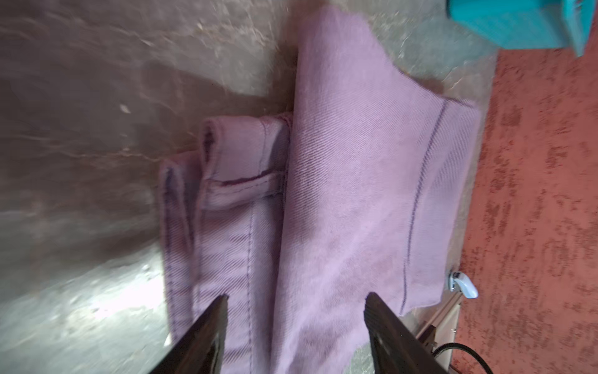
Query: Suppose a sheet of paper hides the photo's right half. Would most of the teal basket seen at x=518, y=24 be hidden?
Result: yes
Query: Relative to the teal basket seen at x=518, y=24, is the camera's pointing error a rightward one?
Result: no
